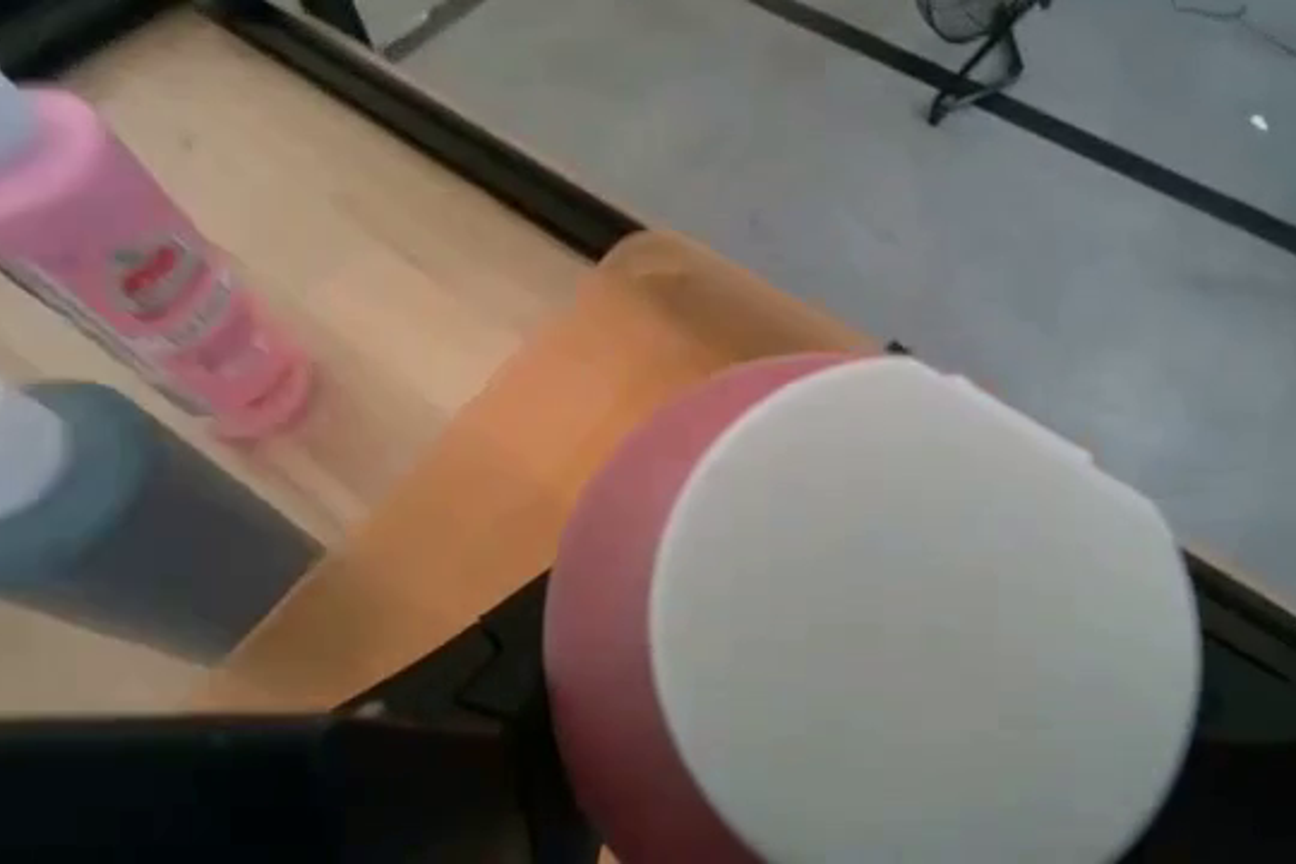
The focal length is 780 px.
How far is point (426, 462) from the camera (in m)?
0.319
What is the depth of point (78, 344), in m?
0.341
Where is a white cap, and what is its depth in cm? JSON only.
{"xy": [13, 430], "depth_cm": 15.2}
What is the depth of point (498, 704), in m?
0.060
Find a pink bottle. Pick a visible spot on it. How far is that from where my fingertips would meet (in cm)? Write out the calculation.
Where the fingertips would meet: pixel (801, 559), depth: about 10.9 cm
Pink bottle: pixel (75, 224), depth: about 21.6 cm
Forward = object depth - fingertip depth = 21.6 - 10.9 = 10.7 cm
Right of the fingertips: about -19.2 cm
Down from the fingertips: about -7.5 cm
Total distance = sqrt(forward^2 + right^2 + down^2) = sqrt(10.7^2 + (-19.2)^2 + (-7.5)^2) = 23.2 cm
